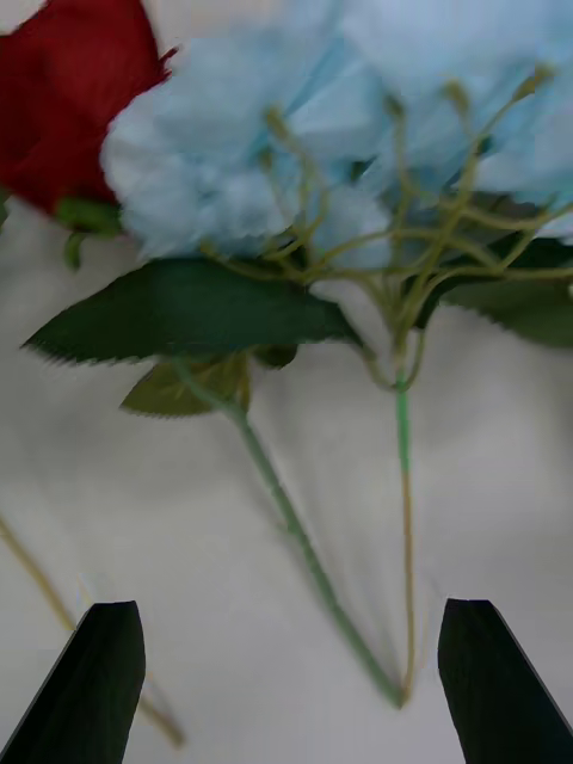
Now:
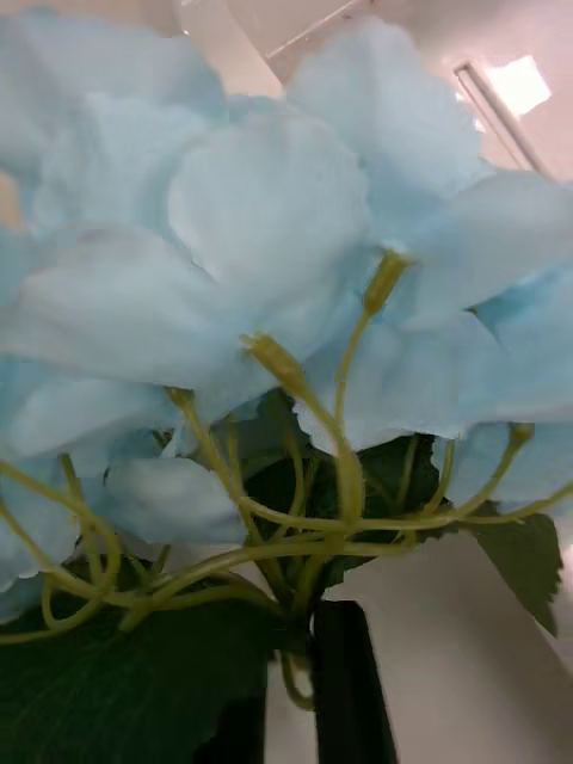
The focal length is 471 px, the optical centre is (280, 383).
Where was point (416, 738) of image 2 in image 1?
[493, 411]
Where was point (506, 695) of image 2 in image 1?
[556, 391]
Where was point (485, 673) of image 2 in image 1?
[545, 375]
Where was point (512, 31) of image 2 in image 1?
out of view
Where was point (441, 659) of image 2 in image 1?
[517, 363]
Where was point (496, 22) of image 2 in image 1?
out of view
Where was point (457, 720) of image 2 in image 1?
[522, 403]
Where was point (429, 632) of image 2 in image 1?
[511, 344]
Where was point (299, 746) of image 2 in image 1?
[417, 407]
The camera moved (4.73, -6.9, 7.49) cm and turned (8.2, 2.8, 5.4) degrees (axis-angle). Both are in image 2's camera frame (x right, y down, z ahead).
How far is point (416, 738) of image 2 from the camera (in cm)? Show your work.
In image 1: (493, 411)
Lens distortion: small
Corrected for the turn = (493, 411) rotated by (-8.2, -2.8, -5.4) degrees = (474, 459)
Shift in y = 459 - 738 = -279 px
Pixels from centre = 459 - 383 = 76 px
Depth = (focal length × move down - pixels from centre × move ahead) / shift = (471 × (-6.9) - 76 × 7.49) / (-279) = (-3249.9 - 569.24) / (-279) = -3819.14 / (-279) = 13.7 cm
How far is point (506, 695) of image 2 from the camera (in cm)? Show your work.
In image 1: (556, 391)
Lens distortion: small
Corrected for the turn = (556, 391) rotated by (-8.2, -2.8, -5.4) degrees = (531, 433)
Shift in y = 433 - 695 = -262 px
Pixels from centre = 433 - 383 = 50 px
Depth = (focal length × move down - pixels from centre × move ahead) / shift = (471 × (-6.9) - 50 × 7.49) / (-262) = (-3249.9 - 374.5) / (-262) = -3624.4 / (-262) = 13.8 cm
